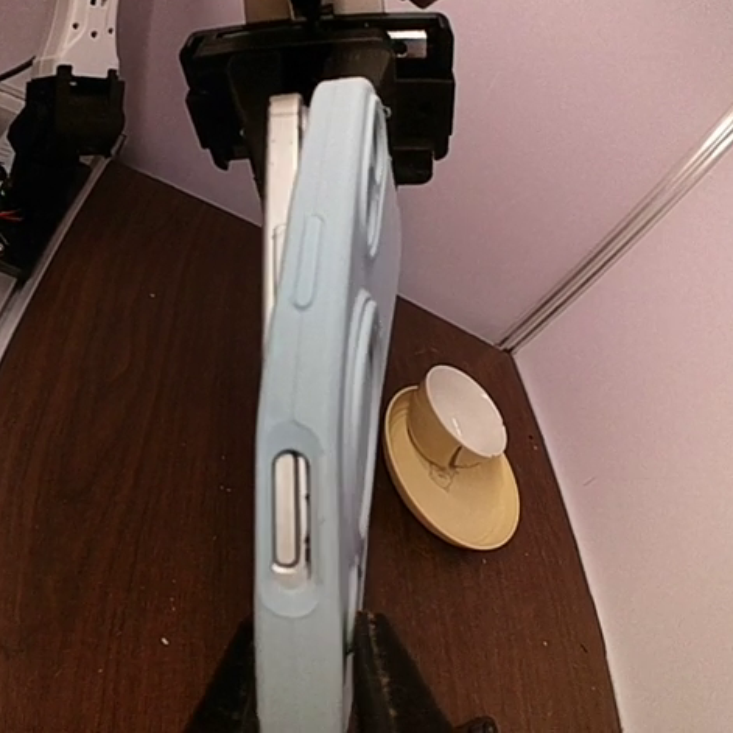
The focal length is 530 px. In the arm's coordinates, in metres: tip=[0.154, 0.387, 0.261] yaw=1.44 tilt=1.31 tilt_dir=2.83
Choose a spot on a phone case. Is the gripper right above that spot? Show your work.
Phone case: pixel (329, 377)
Going straight down, the gripper lands at: (84, 723)
Offset right in the image: about -0.027 m (as if seen from straight overhead; perspective puts the point's pixel right of the landing spot)
Offset up in the image: about 0.021 m
Image right, in the arm's axes = (cos(yaw), sin(yaw)) = (cos(1.44), sin(1.44)) = (0.130, 0.991)
Image up, in the arm's axes = (-sin(yaw), cos(yaw)) = (-0.991, 0.130)
Move = offset right * image right + offset up * image up = -0.027 * (0.130, 0.991) + 0.021 * (-0.991, 0.130) = (-0.024, -0.024) m
New position = tip + move = (0.154, 0.387) + (-0.024, -0.024) = (0.130, 0.363) m
Length of the move = sqrt((-0.024)^2 + (-0.024)^2) = 0.034 m
Lined up (within 0.02 m)? 0.034 >= 0.02, so no
